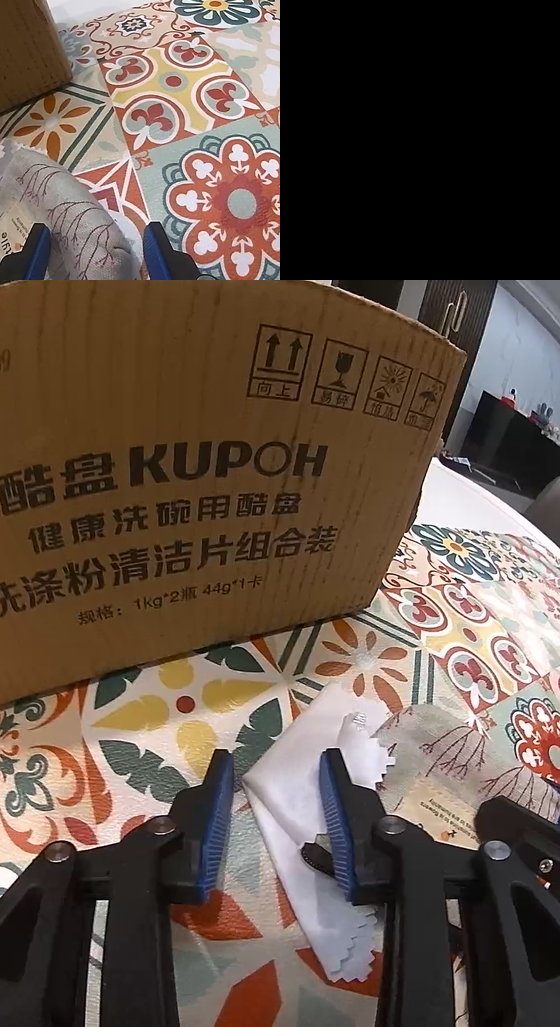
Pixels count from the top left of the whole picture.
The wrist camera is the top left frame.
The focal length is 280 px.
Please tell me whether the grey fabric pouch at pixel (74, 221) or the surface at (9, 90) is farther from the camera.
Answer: The surface at (9, 90) is more distant.
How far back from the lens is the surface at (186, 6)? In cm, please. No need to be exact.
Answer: It's 27 cm away.
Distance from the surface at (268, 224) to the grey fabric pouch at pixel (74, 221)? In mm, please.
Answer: ~92 mm
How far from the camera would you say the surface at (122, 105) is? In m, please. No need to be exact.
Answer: About 0.19 m from the camera.
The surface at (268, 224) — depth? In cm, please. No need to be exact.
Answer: It's about 12 cm away.
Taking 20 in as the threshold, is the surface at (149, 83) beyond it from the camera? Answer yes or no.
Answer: no
